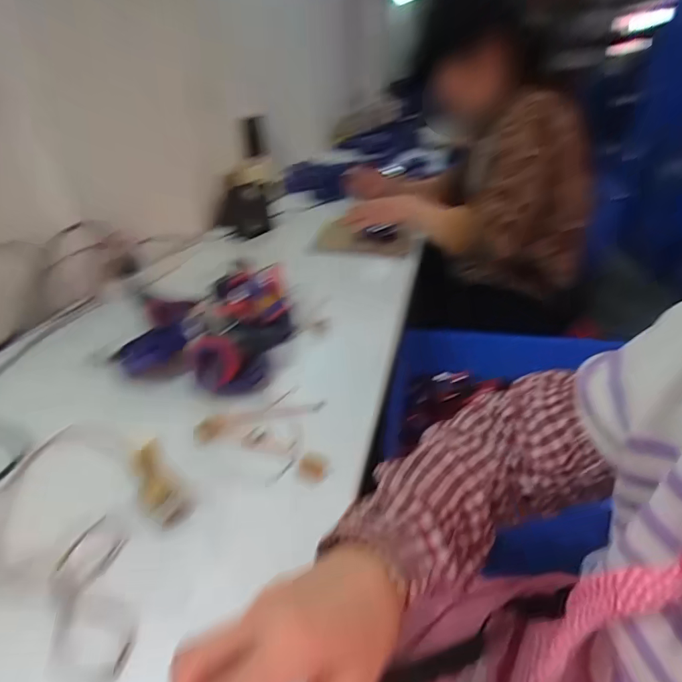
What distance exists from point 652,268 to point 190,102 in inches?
64.93

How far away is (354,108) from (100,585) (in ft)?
7.931

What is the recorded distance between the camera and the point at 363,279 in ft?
2.892

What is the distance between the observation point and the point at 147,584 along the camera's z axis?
37.2cm

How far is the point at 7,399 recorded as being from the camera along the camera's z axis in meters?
0.551

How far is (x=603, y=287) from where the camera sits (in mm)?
1516

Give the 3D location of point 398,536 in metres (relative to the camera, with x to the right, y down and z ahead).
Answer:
(0.034, 0.115, 0.256)

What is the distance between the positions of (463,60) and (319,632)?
1449 mm

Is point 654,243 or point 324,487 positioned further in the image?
point 654,243

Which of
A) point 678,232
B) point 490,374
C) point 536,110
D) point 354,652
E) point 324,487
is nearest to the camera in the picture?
point 354,652

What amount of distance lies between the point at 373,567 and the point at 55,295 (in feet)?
2.572

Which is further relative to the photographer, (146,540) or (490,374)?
(490,374)

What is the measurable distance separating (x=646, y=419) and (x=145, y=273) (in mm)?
833

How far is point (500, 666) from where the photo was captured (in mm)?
368

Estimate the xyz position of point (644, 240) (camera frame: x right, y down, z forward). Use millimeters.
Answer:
(1185, -394, 1696)

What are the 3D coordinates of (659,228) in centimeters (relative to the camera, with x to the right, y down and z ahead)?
(124.3, -43.8, 169.3)

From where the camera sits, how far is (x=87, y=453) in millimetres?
365

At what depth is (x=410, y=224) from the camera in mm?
945

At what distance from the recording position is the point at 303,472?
441mm

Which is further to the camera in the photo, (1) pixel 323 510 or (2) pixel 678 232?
(2) pixel 678 232

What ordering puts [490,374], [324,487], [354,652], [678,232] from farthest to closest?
[678,232] > [490,374] > [324,487] > [354,652]

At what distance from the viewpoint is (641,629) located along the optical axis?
224mm

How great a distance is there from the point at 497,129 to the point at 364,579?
0.880 m
